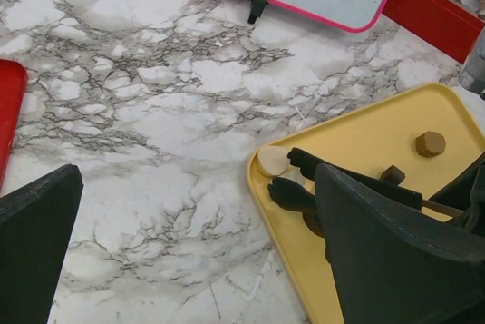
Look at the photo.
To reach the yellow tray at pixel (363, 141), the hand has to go right.
